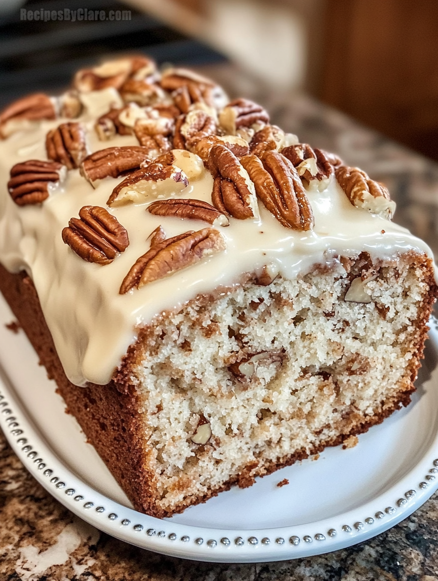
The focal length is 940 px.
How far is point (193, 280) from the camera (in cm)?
27.9
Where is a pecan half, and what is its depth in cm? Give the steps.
Location: (172, 257)
Opposite edges: (122, 283), (219, 233)
Span in pixels = sqrt((219 - 122)^2 + (283 - 233)^2) = 109 px
Real span ≈ 3.3 cm
Depth = focal length * real span / span in pixels = 940 * 3.3 / 109 = 28.5 cm
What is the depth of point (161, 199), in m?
0.307
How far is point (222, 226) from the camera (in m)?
0.292
